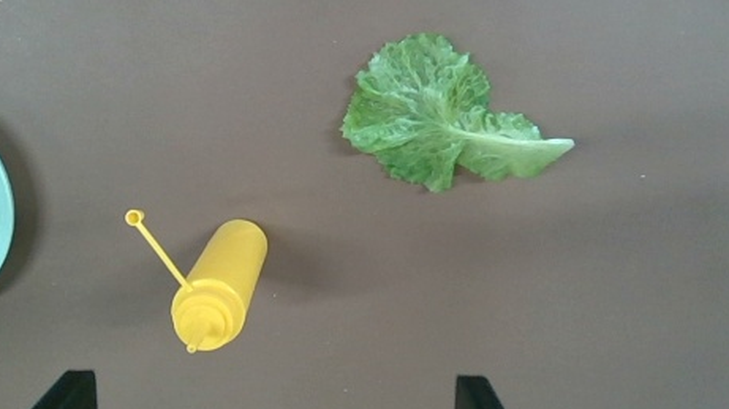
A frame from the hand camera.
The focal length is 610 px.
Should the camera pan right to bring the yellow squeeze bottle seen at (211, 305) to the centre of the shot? no
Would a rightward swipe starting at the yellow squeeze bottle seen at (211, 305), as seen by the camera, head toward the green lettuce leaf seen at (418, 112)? yes
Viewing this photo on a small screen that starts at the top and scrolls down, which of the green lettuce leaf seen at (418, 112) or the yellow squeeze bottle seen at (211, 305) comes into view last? the yellow squeeze bottle
